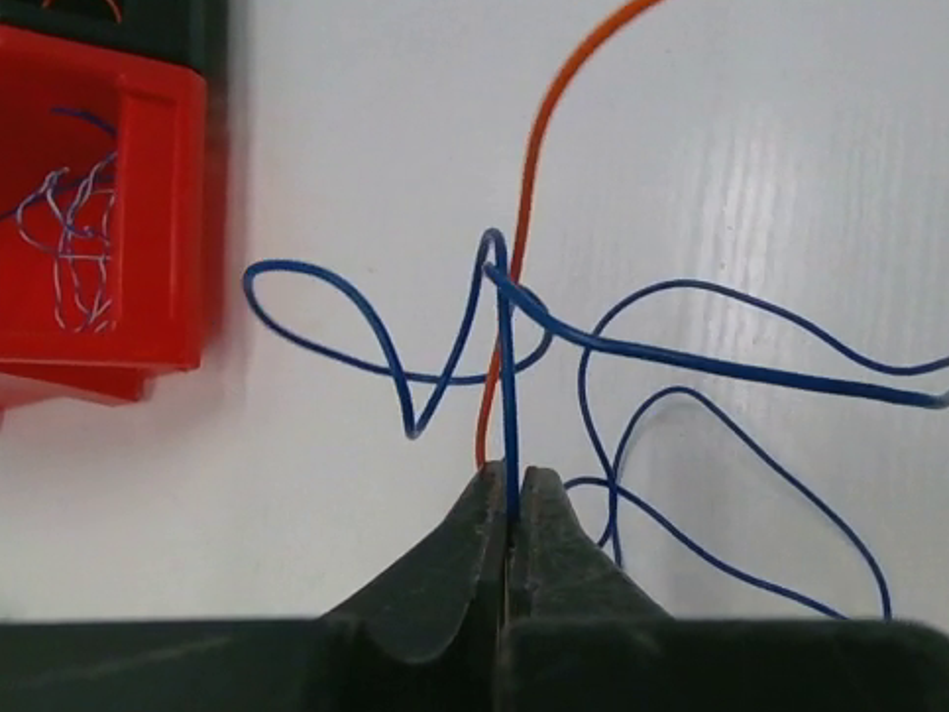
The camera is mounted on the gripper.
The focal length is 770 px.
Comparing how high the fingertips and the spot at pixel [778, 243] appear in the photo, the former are lower.
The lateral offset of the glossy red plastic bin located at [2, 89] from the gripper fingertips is 19.5 centimetres left.
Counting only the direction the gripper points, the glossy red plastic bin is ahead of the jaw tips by 18.2 centimetres.
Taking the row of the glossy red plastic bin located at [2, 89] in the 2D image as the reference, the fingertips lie below it.
